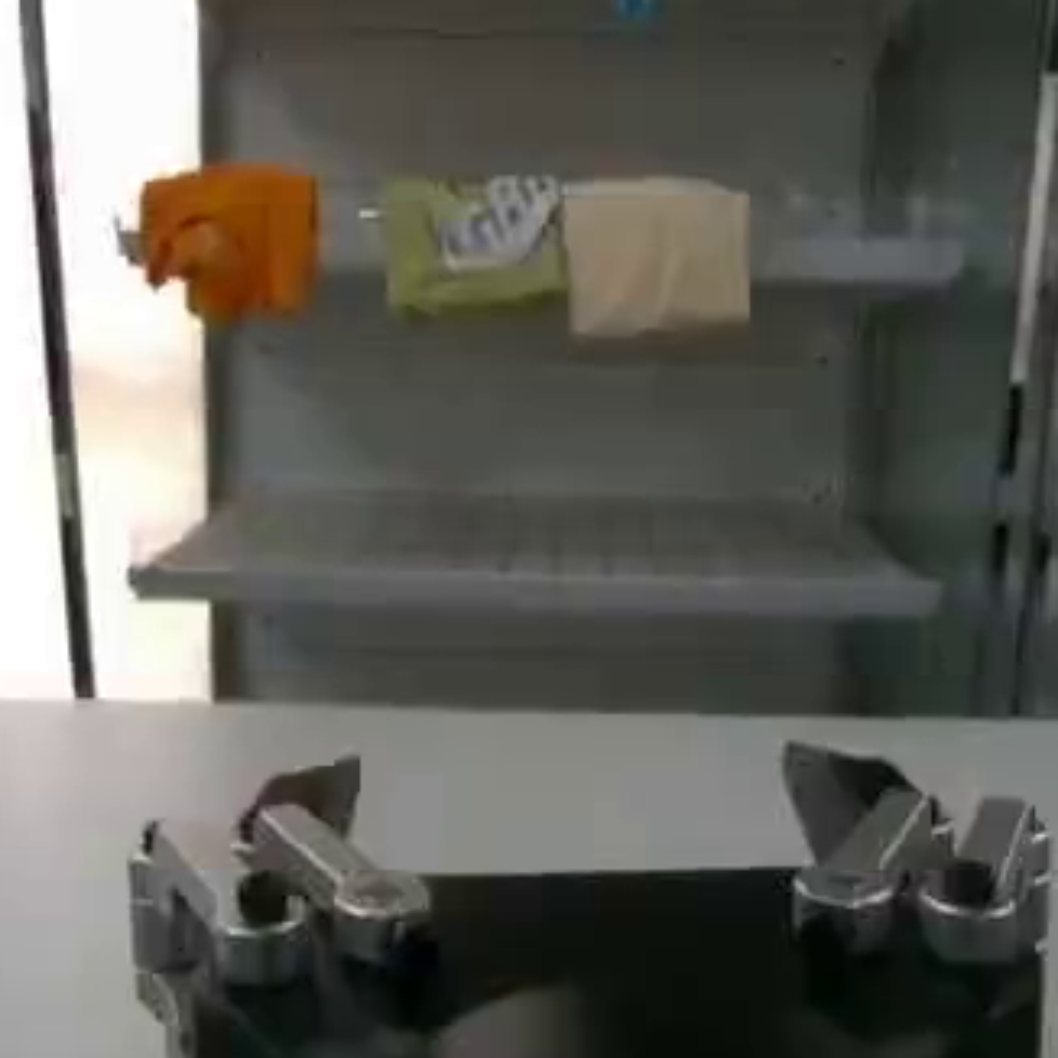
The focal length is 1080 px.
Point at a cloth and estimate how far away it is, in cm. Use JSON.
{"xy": [228, 219], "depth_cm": 110.3}
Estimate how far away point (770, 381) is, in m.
1.503
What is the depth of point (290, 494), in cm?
155.2
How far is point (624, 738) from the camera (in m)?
0.621
